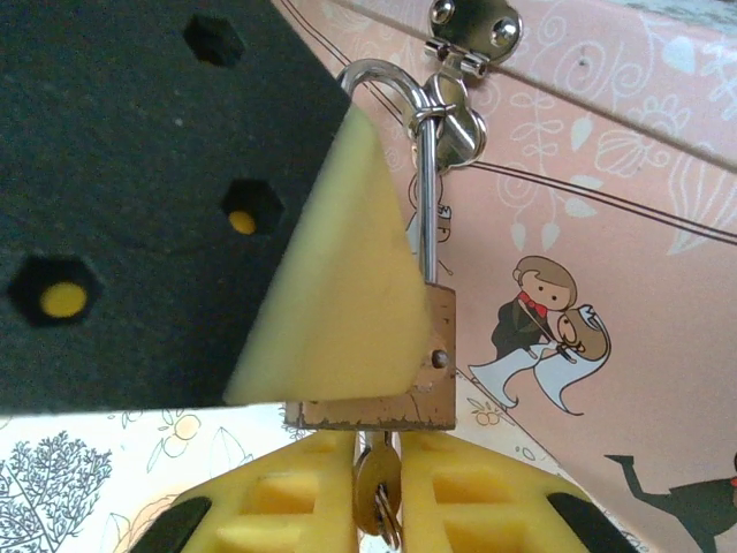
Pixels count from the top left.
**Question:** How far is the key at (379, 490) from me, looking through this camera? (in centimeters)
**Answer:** Close to 7.7 centimeters.

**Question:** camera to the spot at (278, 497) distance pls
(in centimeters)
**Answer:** Roughly 7.3 centimeters.

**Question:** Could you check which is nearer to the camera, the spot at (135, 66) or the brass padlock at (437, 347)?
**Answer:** That would be the spot at (135, 66).

